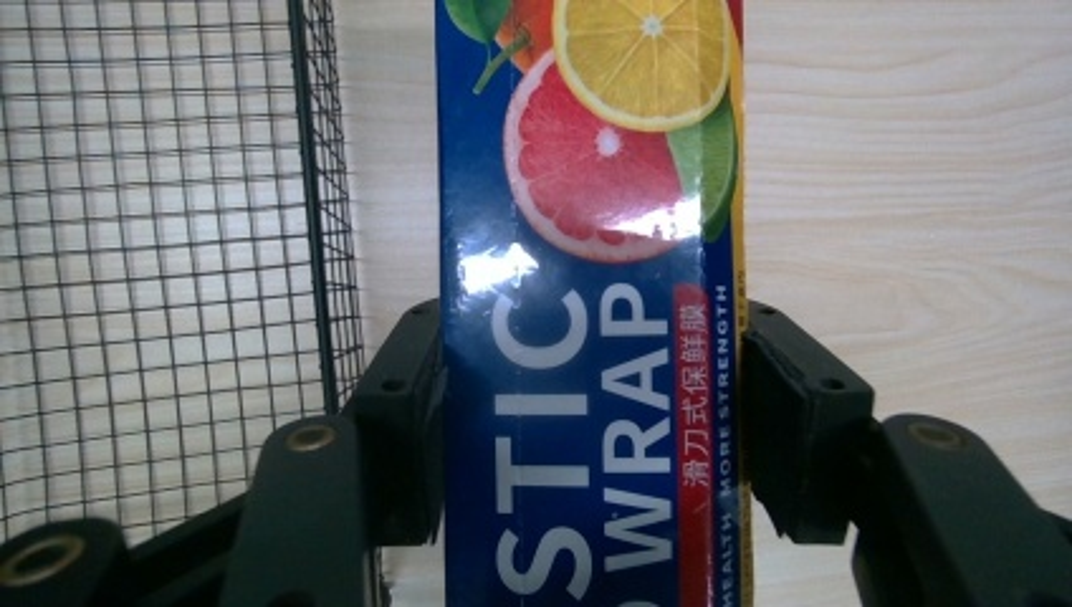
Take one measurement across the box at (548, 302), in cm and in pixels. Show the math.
True span ≈ 4.6 cm
Edges: (443, 304), (744, 301)
Span in pixels = √((744 - 443)² + (304 - 301)²) = 301 px
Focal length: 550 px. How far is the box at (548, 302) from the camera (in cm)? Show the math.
Distance = focal length × true span / span in pixels = 550 × 4.6 / 301 = 8.4 cm
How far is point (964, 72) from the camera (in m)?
0.288
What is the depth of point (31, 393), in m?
0.225
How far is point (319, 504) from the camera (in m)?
0.056
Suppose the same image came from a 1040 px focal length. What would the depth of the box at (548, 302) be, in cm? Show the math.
Distance = focal length × true span / span in pixels = 1040 × 4.6 / 301 = 15.9 cm
